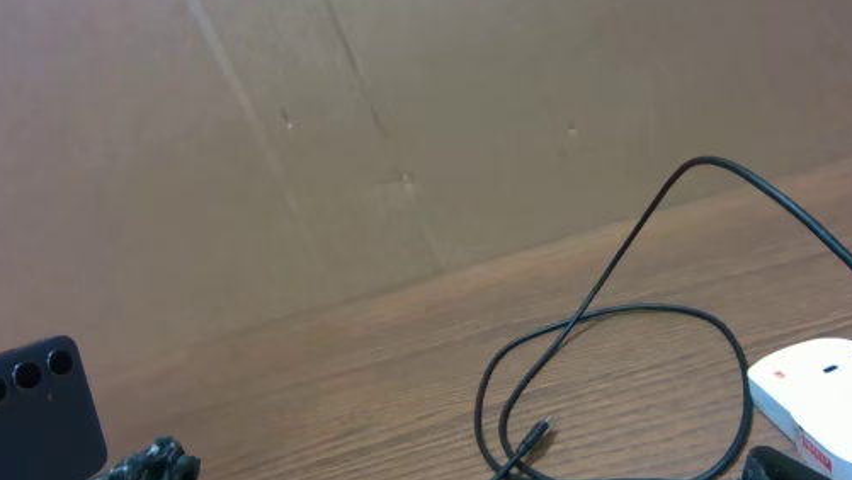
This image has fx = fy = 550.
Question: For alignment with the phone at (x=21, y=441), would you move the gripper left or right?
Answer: The answer is left.

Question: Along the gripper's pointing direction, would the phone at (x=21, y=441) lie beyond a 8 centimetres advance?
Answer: Yep.

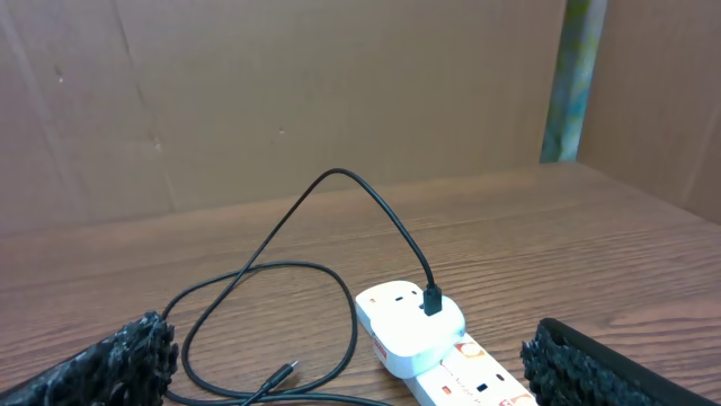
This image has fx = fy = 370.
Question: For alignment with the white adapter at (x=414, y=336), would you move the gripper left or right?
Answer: The answer is right.

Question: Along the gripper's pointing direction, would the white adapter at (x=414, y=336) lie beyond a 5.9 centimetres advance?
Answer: Yep.

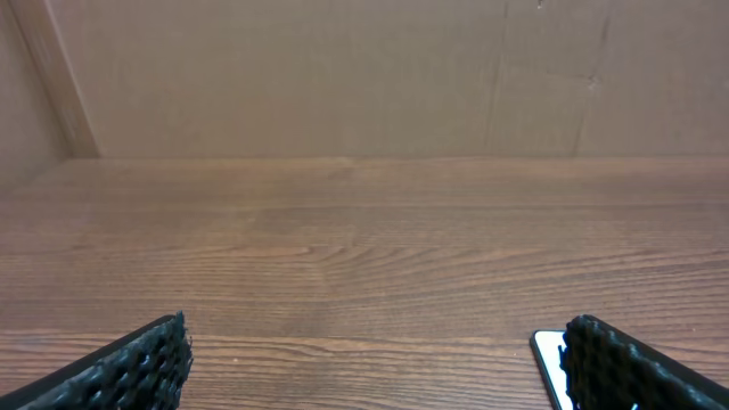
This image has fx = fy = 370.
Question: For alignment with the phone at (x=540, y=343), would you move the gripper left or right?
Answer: The answer is right.

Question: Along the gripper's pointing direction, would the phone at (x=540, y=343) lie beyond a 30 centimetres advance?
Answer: Nope.

